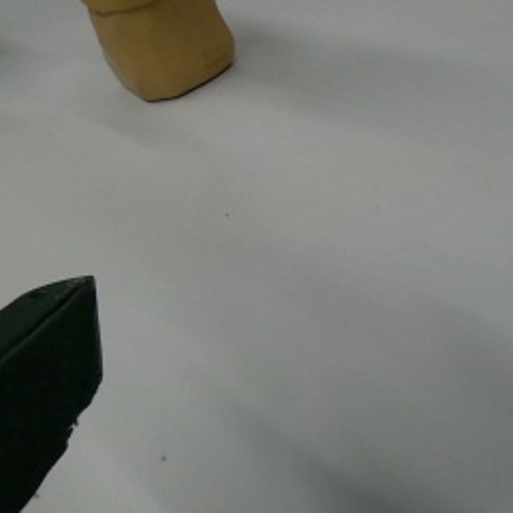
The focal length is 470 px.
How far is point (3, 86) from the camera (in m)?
0.36
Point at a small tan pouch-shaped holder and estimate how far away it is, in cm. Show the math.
Pixel: (165, 37)
Edges: (103, 50), (234, 50)
Size in pixels = 234 - 103 = 131 px
Actual size: about 8.1 cm
Depth = focal length * actual size / size in pixels = 470 * 8.1 / 131 = 29.1 cm
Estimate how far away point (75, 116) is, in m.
0.31
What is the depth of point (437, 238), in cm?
19.1
